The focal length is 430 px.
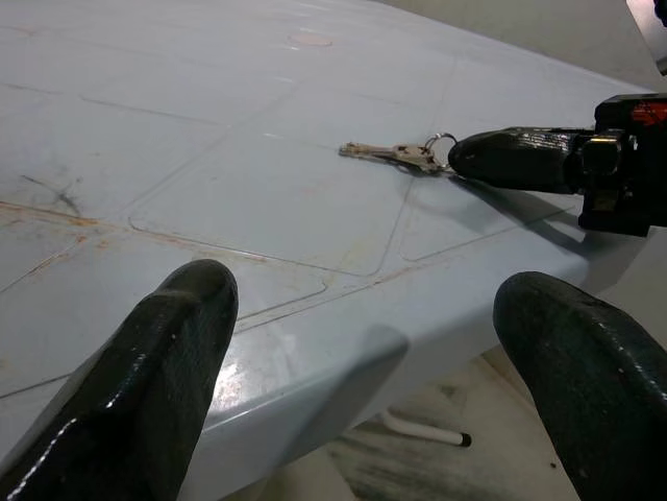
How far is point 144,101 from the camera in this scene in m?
0.256

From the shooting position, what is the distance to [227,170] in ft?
0.669

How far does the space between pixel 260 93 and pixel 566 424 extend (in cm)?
28.3

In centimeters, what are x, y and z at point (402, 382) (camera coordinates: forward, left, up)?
(15.0, -2.2, -4.7)

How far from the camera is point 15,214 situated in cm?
15.5

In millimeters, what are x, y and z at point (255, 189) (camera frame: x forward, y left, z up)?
(194, 39, 27)

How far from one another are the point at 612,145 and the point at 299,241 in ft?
0.444

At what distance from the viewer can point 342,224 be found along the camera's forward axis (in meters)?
0.182

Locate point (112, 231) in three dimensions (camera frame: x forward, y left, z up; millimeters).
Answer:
(155, 85, 7)

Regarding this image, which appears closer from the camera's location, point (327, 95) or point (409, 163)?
point (409, 163)

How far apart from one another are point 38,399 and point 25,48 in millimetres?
313

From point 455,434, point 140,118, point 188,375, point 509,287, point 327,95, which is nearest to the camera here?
point 188,375

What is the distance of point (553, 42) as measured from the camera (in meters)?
0.855

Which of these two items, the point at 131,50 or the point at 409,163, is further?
the point at 131,50

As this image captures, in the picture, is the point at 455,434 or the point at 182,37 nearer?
the point at 182,37

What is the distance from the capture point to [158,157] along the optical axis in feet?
0.671

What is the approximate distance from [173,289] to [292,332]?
5.7 centimetres

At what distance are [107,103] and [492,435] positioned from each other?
95.7 cm

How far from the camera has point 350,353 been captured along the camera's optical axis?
12.9 centimetres

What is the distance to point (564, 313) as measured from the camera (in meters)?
0.077

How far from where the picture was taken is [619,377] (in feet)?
0.209

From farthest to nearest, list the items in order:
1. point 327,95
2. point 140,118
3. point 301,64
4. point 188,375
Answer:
point 301,64 > point 327,95 > point 140,118 > point 188,375

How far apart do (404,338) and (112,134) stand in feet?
0.598
